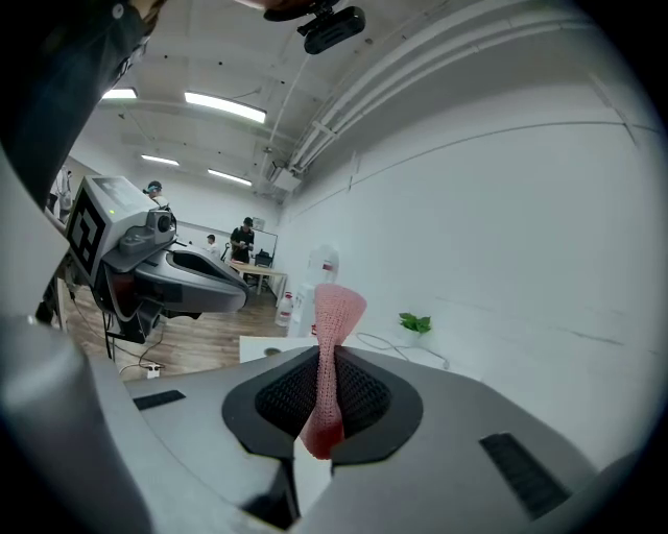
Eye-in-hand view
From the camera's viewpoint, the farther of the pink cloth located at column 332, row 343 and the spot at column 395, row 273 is the spot at column 395, row 273.
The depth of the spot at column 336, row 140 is ninety-eight inches.
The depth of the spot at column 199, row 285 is four inches.
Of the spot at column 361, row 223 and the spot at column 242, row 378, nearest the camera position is the spot at column 242, row 378.
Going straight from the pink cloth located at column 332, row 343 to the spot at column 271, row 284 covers one hundred sixty-seven inches.
